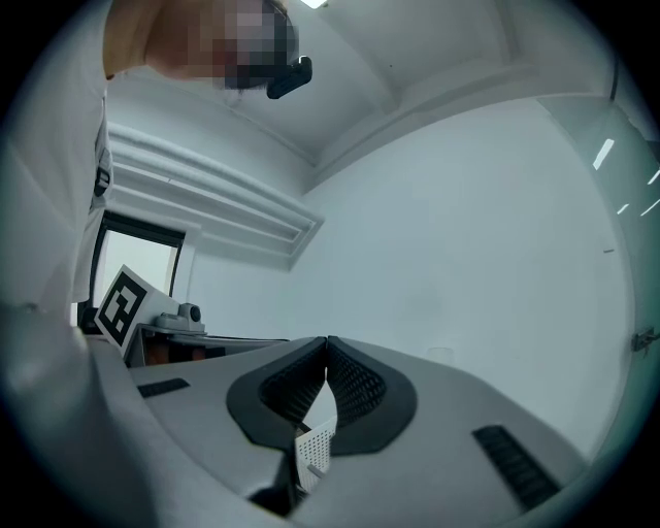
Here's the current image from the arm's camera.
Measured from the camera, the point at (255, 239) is 1.4 m away.
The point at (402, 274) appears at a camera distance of 0.8 m.
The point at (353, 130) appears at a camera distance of 1.6 m.
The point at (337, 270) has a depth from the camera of 1.1 m.
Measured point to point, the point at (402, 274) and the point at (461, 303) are 0.3 m apart.
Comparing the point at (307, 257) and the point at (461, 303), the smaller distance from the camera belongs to the point at (461, 303).
